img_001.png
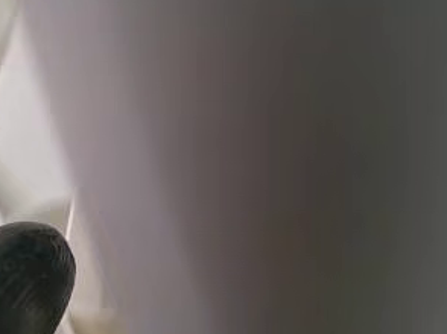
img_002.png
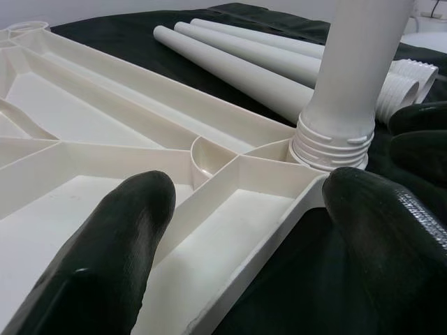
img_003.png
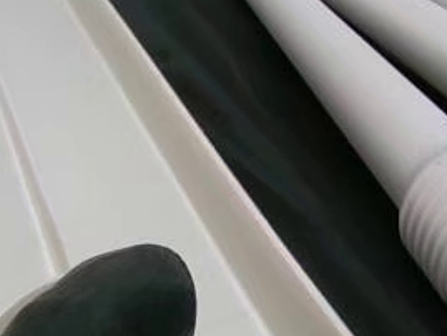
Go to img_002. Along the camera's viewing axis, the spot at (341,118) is seventeen centimetres out.
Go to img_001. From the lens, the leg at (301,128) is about five centimetres away.
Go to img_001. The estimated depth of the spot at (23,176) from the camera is eighteen centimetres.
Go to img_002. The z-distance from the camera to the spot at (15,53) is thirty-four centimetres.
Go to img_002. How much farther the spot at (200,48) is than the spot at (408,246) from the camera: thirty-one centimetres.
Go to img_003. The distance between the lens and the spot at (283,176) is twenty-five centimetres.
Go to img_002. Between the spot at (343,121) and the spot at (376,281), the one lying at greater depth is the spot at (343,121).
